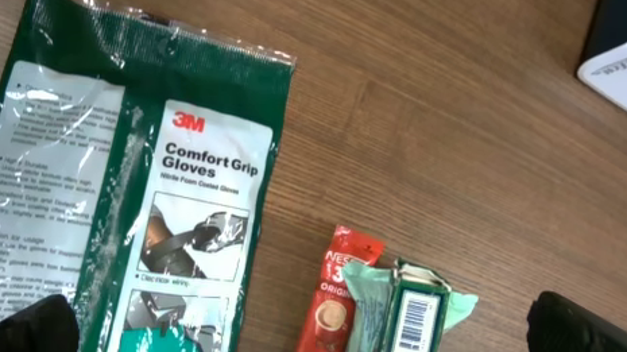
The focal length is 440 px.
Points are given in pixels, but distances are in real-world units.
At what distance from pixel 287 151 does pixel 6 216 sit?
0.141 m

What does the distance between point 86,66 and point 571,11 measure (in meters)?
0.344

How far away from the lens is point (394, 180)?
0.279m

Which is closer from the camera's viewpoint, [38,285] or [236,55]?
[38,285]

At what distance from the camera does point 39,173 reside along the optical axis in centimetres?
19.7

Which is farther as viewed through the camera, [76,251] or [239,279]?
[239,279]

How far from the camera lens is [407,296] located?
203mm

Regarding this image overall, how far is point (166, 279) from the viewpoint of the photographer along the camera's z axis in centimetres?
21.3

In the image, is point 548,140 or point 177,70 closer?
point 177,70

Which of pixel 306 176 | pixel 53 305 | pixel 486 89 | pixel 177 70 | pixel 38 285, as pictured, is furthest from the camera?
pixel 486 89

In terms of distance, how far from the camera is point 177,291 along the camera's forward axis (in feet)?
0.707

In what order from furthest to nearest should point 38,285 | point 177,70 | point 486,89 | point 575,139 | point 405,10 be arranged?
point 575,139 → point 486,89 → point 405,10 → point 177,70 → point 38,285

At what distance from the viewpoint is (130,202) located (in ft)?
0.684

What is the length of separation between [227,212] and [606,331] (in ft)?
0.585

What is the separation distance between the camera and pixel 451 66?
0.296m

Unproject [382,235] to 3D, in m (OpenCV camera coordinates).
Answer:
(0.043, 0.037, 0.275)

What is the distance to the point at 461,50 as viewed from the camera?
300mm

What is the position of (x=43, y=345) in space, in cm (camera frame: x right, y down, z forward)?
(-5.1, 3.2, 8.2)

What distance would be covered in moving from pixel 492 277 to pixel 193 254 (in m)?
0.205

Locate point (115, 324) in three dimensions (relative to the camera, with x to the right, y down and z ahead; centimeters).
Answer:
(-9.3, 7.0, 20.5)

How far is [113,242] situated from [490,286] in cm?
24.1

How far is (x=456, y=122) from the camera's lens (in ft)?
0.974

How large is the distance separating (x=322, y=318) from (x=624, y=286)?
0.859 feet
